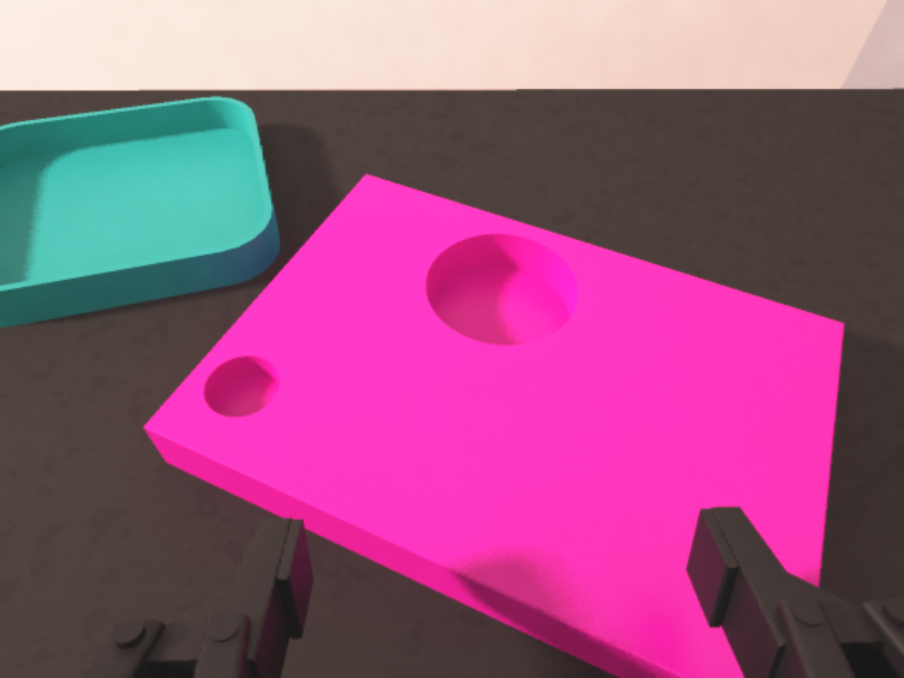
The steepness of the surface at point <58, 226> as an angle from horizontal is 0 deg.
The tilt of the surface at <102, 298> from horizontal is 90 deg.
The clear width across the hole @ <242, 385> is 0.021 m.
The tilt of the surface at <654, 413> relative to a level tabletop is 0 deg.
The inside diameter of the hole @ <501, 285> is 0.049 m.
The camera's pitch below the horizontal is 51 deg.
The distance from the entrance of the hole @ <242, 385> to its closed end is 0.009 m.
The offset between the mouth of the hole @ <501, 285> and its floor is 0.015 m.
